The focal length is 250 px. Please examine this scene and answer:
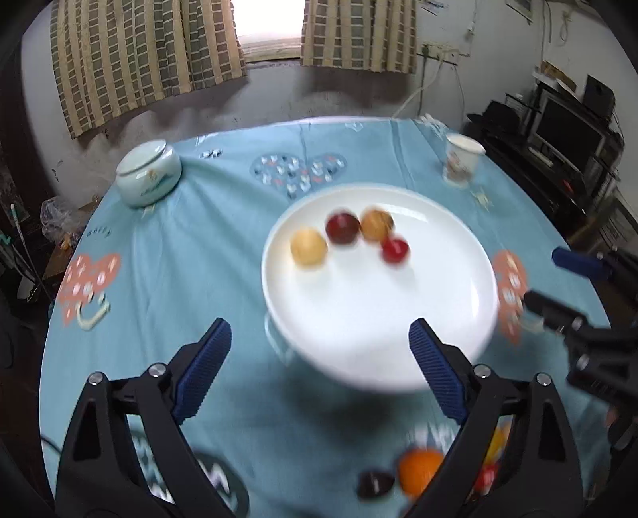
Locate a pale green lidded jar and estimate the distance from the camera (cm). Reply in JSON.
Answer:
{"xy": [148, 174], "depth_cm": 32.1}

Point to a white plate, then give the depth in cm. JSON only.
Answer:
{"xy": [379, 326], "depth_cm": 22.5}

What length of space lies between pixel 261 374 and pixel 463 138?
18.82 inches

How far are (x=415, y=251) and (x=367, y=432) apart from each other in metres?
0.209

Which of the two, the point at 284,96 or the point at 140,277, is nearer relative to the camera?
the point at 140,277

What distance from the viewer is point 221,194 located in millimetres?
360

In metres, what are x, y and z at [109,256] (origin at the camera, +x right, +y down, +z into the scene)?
(-0.331, 0.006, 0.281)

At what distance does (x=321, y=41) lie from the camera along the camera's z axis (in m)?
0.631

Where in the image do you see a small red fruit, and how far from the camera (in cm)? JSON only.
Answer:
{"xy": [395, 249], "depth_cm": 25.6}

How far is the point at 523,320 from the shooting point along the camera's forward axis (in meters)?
0.217

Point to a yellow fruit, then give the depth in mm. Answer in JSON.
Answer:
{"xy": [309, 247], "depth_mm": 250}

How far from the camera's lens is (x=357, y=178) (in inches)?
15.17

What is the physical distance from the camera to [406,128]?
1.672ft

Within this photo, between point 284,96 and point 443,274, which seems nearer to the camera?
point 443,274

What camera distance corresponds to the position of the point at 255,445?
0.506ft

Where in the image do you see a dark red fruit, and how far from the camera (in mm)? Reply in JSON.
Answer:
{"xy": [342, 228], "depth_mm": 267}

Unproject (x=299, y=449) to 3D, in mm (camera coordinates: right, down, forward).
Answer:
(-16, 164, 155)

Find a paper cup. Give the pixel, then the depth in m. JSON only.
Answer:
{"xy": [461, 159], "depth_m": 0.339}

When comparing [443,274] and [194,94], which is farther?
[194,94]

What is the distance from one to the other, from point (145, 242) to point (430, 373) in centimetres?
37.4

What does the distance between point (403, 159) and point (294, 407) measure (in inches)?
17.42

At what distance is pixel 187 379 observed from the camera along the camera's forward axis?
0.065 metres

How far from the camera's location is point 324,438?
162mm
